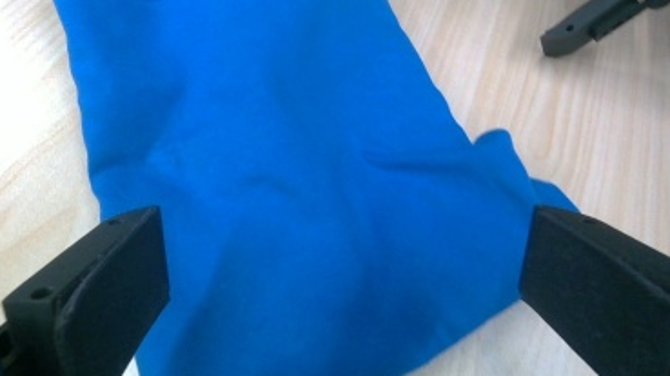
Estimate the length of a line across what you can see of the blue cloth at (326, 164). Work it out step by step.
Physical size: about 14.2 cm
Opposite edges: (101, 214), (465, 135)
Size in pixels = sqrt((465 - 101)^2 + (214 - 135)^2) = 372 px
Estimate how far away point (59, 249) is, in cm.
14.2
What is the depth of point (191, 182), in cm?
14.6
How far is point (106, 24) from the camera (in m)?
0.164
